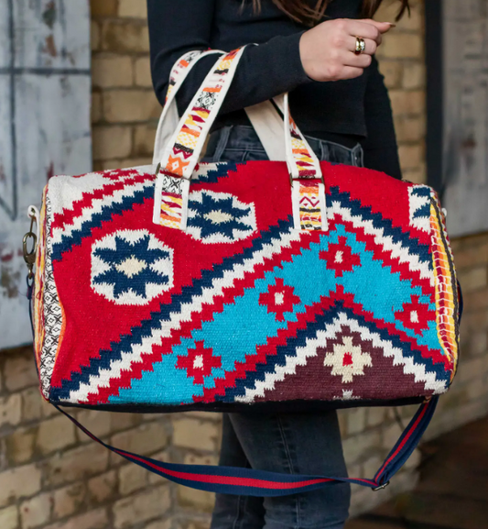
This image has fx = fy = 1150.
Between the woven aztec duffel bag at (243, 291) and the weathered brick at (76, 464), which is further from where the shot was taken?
The weathered brick.
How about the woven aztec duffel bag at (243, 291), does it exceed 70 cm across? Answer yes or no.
No.
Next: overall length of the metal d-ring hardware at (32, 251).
8 cm.
